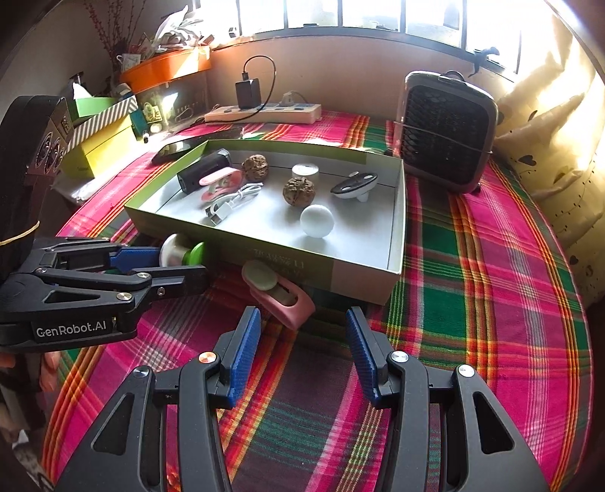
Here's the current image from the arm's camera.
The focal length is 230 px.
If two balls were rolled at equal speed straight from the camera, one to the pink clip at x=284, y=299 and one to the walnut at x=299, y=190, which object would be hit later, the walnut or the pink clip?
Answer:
the walnut
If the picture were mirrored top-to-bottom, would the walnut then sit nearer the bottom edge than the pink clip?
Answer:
yes
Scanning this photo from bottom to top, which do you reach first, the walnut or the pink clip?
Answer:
the pink clip
